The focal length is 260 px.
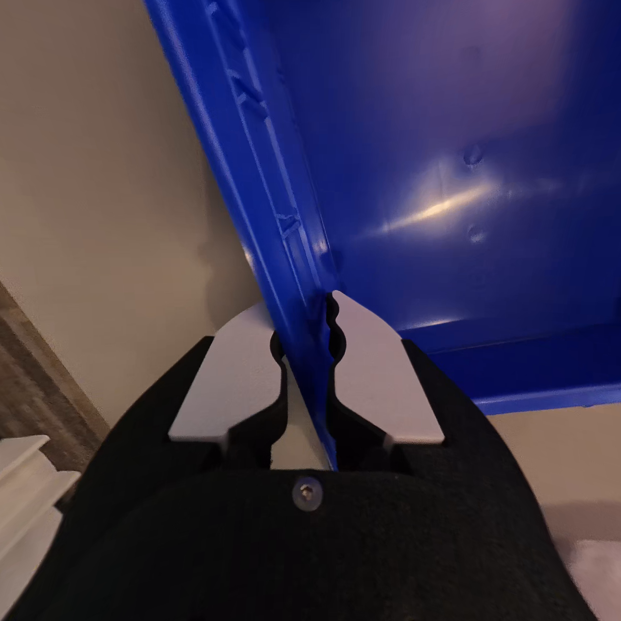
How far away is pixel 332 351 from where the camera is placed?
4.23 inches

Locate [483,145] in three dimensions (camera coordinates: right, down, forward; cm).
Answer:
(9.7, -9.3, 14.7)

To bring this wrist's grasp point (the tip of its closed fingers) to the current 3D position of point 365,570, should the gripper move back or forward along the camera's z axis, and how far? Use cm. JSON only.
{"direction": "back", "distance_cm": 10.4}

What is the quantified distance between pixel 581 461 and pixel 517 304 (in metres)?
0.18

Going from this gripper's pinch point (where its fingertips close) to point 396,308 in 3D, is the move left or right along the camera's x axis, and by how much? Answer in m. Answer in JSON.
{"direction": "right", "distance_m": 0.064}

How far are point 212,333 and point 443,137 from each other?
21.6 centimetres

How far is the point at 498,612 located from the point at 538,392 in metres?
0.16

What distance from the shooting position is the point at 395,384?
0.08 metres

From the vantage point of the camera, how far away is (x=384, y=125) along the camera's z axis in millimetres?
148

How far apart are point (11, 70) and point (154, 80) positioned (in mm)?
94

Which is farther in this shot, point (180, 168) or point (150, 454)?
point (180, 168)

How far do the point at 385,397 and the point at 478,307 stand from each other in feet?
0.49

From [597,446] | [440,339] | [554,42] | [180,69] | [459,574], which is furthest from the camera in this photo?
[597,446]

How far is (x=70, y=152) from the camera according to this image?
0.18 m

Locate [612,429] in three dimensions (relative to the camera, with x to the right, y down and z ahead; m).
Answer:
(0.249, 0.098, 0.215)

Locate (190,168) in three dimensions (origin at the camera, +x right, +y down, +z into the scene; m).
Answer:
(-0.080, -0.094, 0.173)

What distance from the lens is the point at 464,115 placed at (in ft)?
0.47

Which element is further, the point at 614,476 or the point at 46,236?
the point at 614,476

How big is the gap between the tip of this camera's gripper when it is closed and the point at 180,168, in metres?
0.12

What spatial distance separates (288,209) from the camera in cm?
12.0

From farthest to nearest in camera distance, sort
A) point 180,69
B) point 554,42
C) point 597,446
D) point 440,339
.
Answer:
1. point 597,446
2. point 440,339
3. point 554,42
4. point 180,69

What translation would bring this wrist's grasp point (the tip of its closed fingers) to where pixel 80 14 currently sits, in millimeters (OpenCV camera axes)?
(-127, -157, 1)

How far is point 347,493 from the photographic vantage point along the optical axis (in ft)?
0.16

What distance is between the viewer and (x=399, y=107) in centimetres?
14.4

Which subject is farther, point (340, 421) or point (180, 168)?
point (180, 168)

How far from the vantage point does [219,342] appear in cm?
9.2

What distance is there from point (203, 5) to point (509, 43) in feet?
0.47
